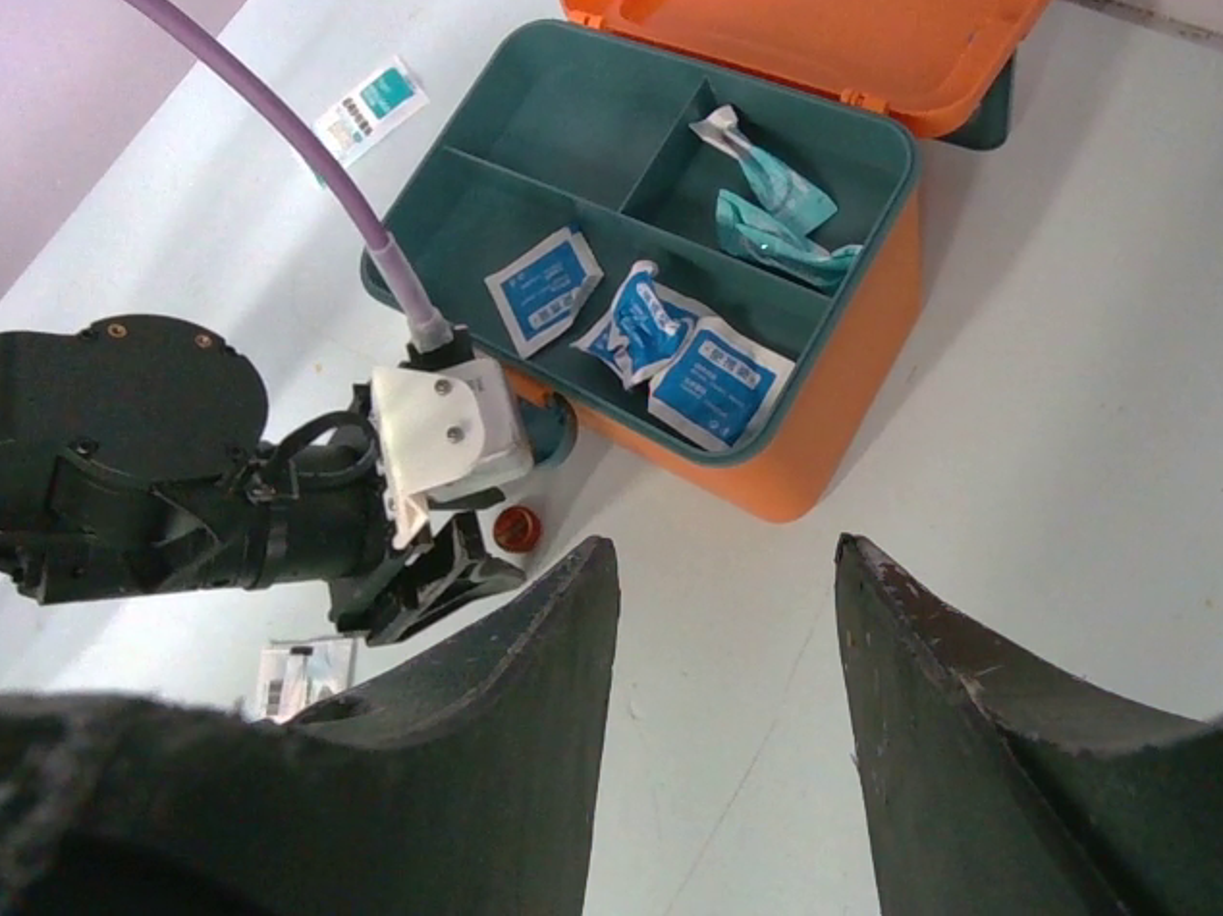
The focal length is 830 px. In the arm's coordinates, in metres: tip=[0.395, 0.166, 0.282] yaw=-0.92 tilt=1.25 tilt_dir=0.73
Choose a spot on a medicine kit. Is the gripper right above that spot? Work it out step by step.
Medicine kit: pixel (622, 105)
Spot straight below the gripper: (867, 683)
Error right in the image ~ -0.088 m
Error up in the image ~ 0.258 m
Image right, in the arm's axes = (cos(yaw), sin(yaw)) = (cos(-0.92), sin(-0.92)) = (0.606, -0.796)
Image up, in the arm's axes = (-sin(yaw), cos(yaw)) = (0.796, 0.606)
Move = error right * image right + error up * image up = -0.088 * (0.606, -0.796) + 0.258 * (0.796, 0.606) = (0.152, 0.226) m
Target = tip + move = (0.395, 0.166) + (0.152, 0.226) = (0.547, 0.392) m
Length of the move = sqrt(0.152**2 + 0.226**2) = 0.272 m
Lined up (within 0.02 m)? 0.272 >= 0.02, so no
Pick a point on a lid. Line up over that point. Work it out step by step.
Lid: pixel (899, 53)
Spot straight below the gripper: (867, 683)
Error right in the image ~ 0.042 m
Error up in the image ~ 0.273 m
Image right, in the arm's axes = (cos(yaw), sin(yaw)) = (cos(-0.92), sin(-0.92)) = (0.606, -0.796)
Image up, in the arm's axes = (-sin(yaw), cos(yaw)) = (0.796, 0.606)
Move = error right * image right + error up * image up = 0.042 * (0.606, -0.796) + 0.273 * (0.796, 0.606) = (0.243, 0.132) m
Target = tip + move = (0.395, 0.166) + (0.243, 0.132) = (0.638, 0.298) m
Length of the move = sqrt(0.243**2 + 0.132**2) = 0.277 m
Lined up to begin with (within 0.02 m)? 0.277 >= 0.02, so no
